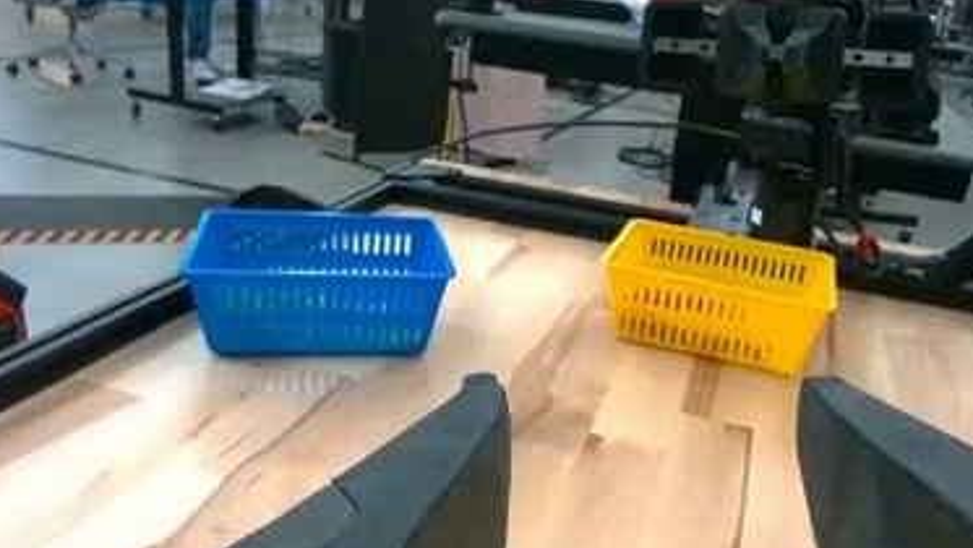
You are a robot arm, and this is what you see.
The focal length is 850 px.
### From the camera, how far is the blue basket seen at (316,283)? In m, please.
0.475 meters

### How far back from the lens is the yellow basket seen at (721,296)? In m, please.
0.538 meters

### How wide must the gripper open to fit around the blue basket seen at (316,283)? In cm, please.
14.0 centimeters

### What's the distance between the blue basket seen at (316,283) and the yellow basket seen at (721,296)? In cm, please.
24.6 centimeters

